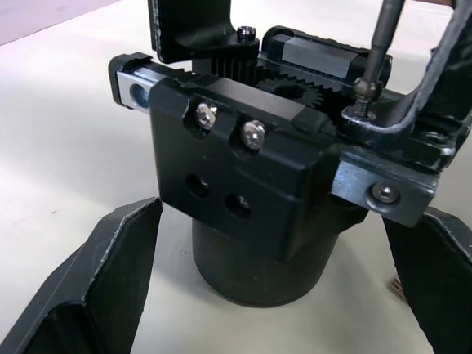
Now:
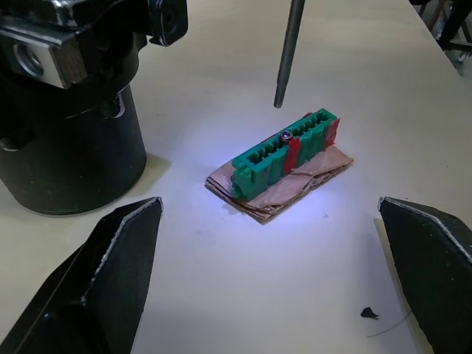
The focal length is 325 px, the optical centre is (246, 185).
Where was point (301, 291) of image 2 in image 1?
out of view
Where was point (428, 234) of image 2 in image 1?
on the gripper
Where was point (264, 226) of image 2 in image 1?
hidden
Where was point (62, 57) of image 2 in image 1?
[423, 201]
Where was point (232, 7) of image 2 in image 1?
hidden
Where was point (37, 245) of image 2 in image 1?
[234, 339]
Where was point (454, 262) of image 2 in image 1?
on the gripper
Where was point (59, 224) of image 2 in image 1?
[251, 316]
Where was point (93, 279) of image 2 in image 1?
on the gripper
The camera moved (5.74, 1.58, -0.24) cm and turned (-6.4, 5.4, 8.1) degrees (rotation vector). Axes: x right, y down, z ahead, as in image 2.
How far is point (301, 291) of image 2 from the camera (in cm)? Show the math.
Match in image 1: out of view, so can't triangulate
Depth by eye ≈ 9.2 cm
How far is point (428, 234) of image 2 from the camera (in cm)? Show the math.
Match in image 1: it moves with the camera, so can't triangulate
Depth by eye ≈ 7.5 cm
